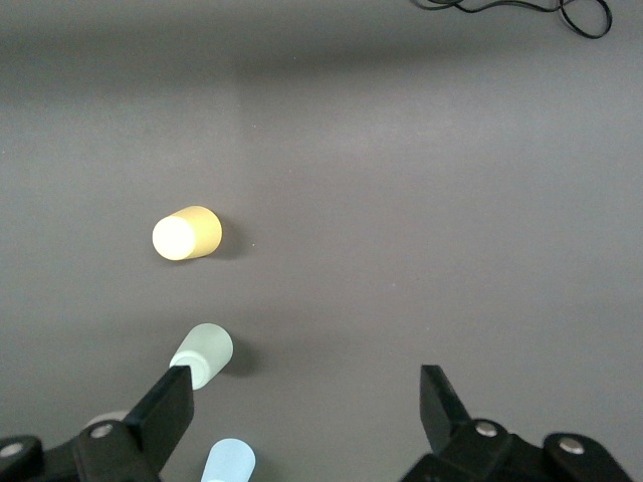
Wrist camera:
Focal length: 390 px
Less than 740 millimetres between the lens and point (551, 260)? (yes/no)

Yes

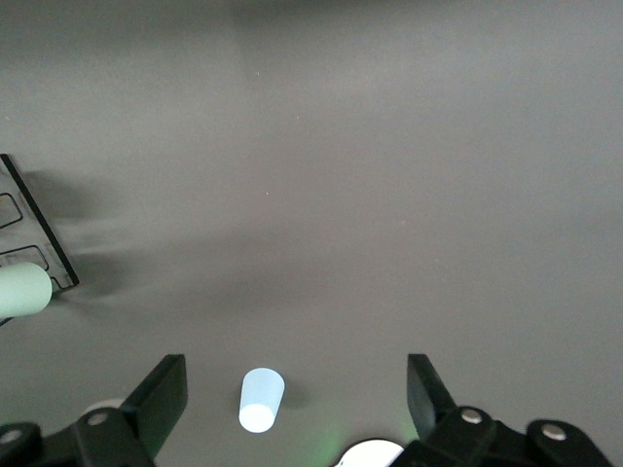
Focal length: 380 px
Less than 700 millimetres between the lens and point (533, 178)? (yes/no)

Yes

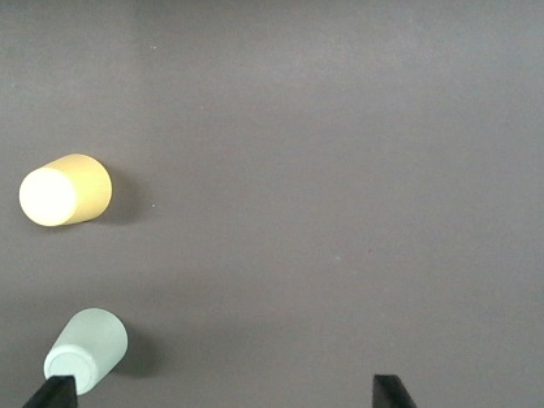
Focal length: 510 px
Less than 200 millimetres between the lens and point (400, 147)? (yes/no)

No

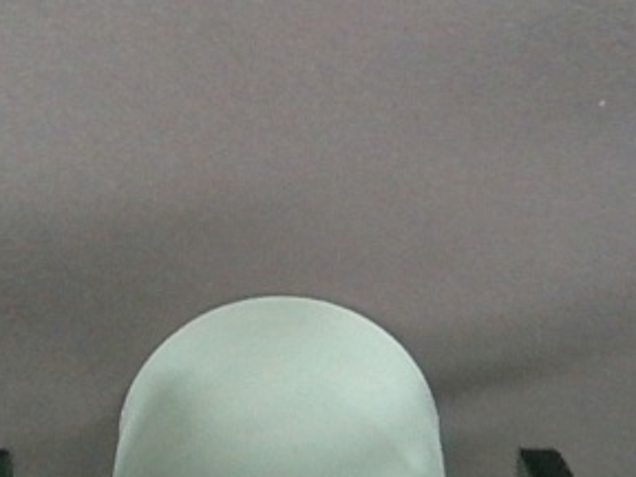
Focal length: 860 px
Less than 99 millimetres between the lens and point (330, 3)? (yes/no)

No

